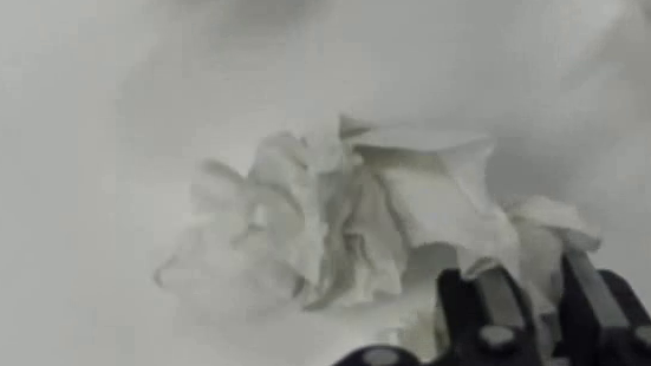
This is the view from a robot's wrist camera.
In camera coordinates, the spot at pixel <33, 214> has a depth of 18.8 centimetres.
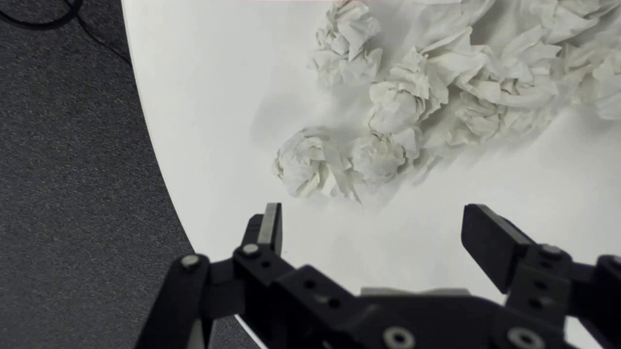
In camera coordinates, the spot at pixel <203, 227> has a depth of 29.2 centimetres.
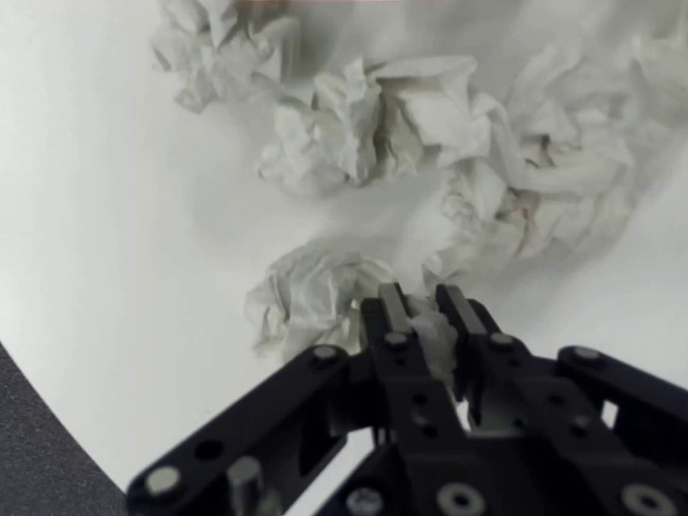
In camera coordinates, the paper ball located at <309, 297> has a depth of 16.9 centimetres.
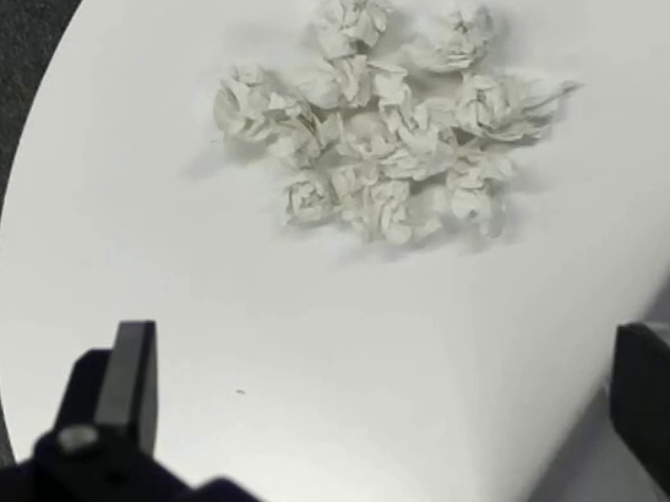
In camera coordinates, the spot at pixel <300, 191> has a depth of 59.9 centimetres.
